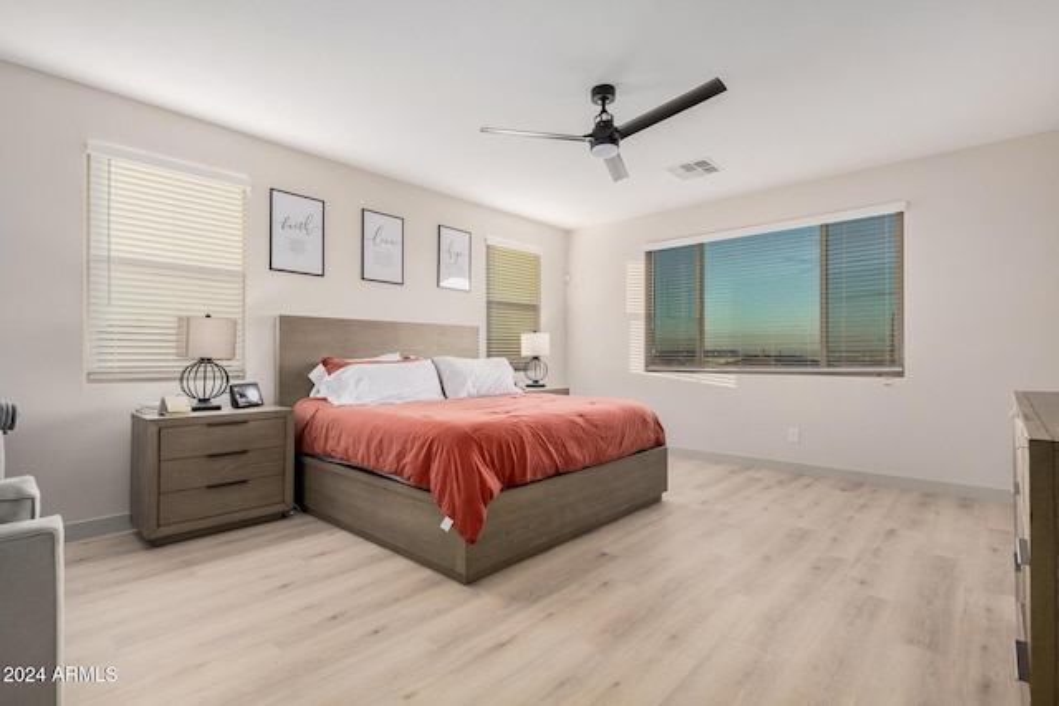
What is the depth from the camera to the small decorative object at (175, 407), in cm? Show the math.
Edges: (158, 407), (191, 406)
Actual span across the line of sight ≈ 18.5 cm
Span in pixels = √((191 - 158)² + (407 - 406)²) = 33 px
Focal length ≈ 520 px
Distance from the camera = focal length · actual span / span in pixels = 520 · 18.5 / 33 = 291.5 cm
